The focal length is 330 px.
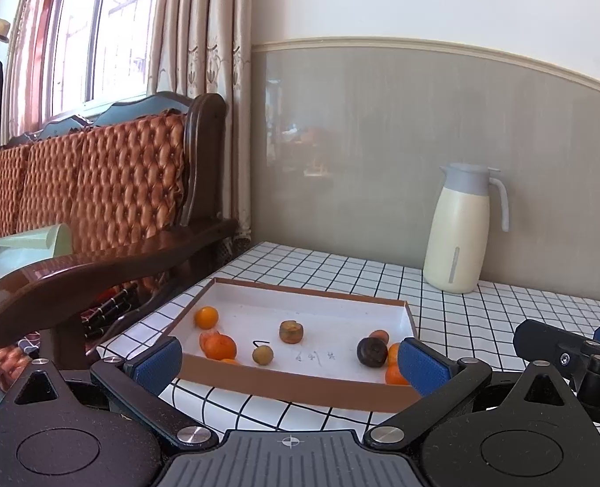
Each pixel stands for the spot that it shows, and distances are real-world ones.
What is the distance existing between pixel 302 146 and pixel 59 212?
34.06 inches

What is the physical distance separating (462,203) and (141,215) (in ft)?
2.484

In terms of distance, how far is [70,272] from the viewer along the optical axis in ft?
1.302

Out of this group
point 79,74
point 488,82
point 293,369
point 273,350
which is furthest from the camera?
point 79,74

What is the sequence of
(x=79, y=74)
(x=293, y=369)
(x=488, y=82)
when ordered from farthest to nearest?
1. (x=79, y=74)
2. (x=488, y=82)
3. (x=293, y=369)

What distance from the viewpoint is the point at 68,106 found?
1.403m

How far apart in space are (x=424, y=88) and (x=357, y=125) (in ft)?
0.635

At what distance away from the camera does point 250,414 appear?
33.4cm

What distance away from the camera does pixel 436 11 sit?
0.625 meters

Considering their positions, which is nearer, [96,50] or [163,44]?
[163,44]

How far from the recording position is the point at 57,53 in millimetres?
1323

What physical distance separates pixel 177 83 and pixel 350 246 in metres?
0.672

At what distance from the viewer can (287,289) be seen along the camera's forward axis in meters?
0.550

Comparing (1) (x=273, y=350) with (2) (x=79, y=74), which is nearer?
(1) (x=273, y=350)

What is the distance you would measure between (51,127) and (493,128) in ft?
5.129

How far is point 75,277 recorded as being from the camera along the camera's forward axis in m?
0.403

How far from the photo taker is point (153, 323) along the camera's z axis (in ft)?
1.575

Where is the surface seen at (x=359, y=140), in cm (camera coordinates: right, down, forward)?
(14.9, -25.6, 78.4)

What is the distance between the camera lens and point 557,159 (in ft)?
1.989

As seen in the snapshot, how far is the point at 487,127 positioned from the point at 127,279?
83.5 cm

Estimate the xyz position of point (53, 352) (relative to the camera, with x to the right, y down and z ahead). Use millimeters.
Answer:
(-398, 171, 399)

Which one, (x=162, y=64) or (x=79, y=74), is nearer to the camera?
(x=162, y=64)

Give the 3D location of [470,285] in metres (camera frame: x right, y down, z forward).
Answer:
(0.374, 0.089, 0.649)
